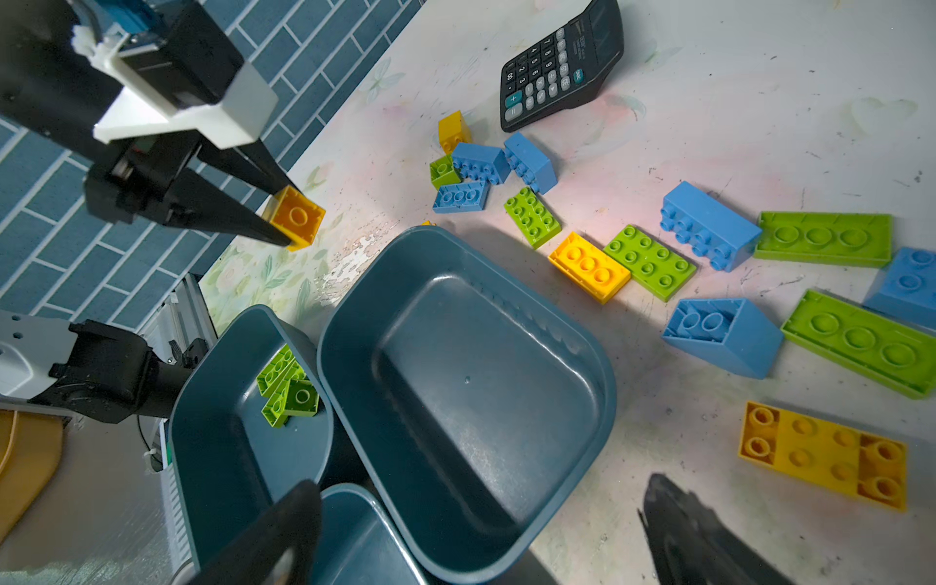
Does a push to the left in the image carry the yellow brick near (586,264) away from or toward the green brick near (824,238)? Format: JSON
Answer: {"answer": "away from"}
Scanning sideways across the image, starting from which edge, left or right, would the green brick near (824,238) turn up sooner? Format: JSON
Answer: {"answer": "right"}
